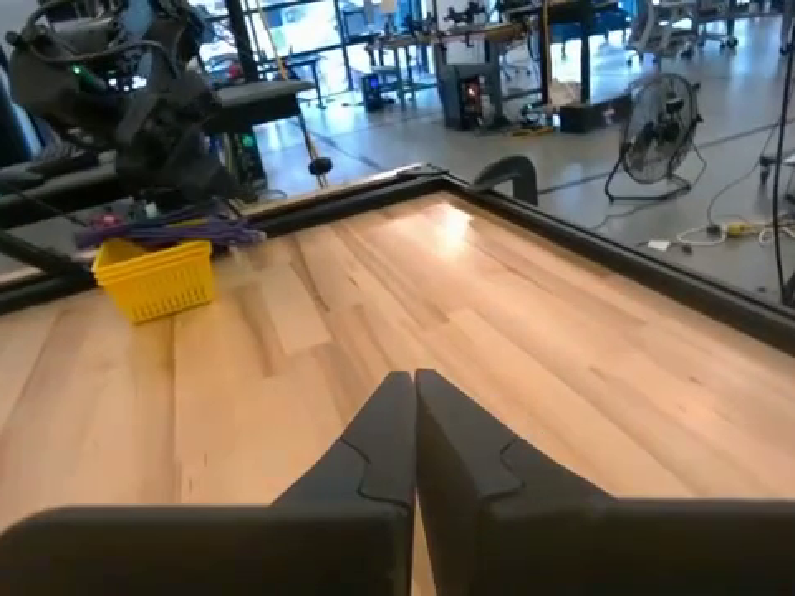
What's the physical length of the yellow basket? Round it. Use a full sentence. The overall length of the yellow basket works out to 4 in.
